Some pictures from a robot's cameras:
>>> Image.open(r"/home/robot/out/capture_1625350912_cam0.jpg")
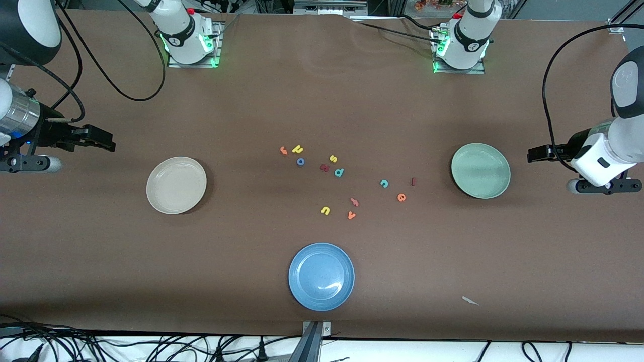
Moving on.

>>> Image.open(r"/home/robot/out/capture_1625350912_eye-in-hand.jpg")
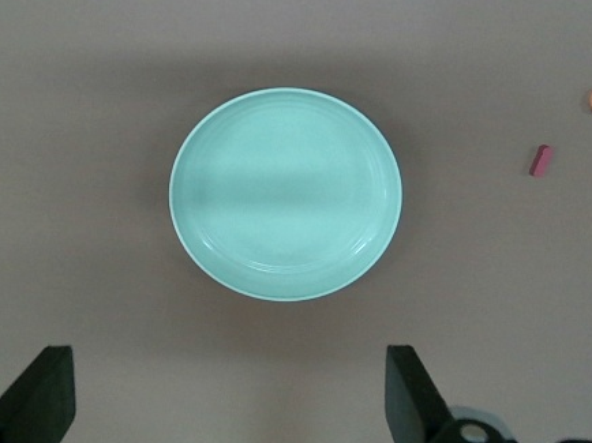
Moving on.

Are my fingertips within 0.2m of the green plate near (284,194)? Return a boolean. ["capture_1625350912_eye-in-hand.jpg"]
False
